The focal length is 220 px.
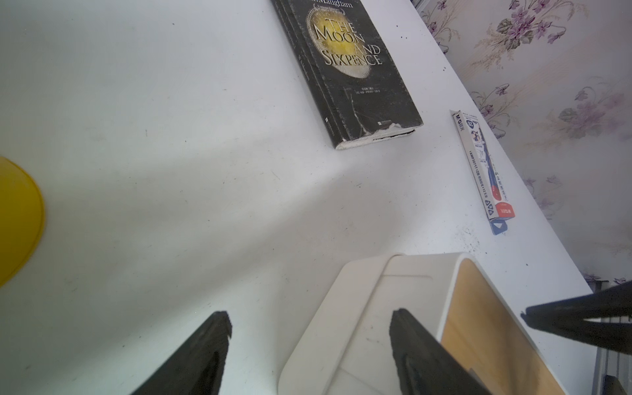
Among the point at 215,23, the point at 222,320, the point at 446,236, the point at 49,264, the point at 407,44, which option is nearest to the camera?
the point at 222,320

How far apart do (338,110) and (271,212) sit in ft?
0.435

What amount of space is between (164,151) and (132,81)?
63 mm

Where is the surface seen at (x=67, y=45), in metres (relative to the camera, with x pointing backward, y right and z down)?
(-0.168, -0.186, -0.107)

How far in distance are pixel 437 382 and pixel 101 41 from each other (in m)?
0.290

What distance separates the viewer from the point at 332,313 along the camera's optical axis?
164 millimetres

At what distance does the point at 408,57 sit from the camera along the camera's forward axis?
40.1 centimetres

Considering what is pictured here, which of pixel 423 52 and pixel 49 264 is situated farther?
pixel 423 52

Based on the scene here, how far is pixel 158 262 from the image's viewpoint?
15.1 cm

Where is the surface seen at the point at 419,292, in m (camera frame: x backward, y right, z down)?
(-0.122, 0.059, 0.051)

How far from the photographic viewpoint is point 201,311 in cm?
15.3

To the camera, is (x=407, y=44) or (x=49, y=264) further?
(x=407, y=44)

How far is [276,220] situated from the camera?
0.643ft

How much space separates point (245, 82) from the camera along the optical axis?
0.228 meters

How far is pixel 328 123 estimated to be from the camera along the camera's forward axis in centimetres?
24.8

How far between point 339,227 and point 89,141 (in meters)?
0.206

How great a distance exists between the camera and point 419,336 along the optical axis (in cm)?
7.5

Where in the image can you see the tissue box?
(359, 290)
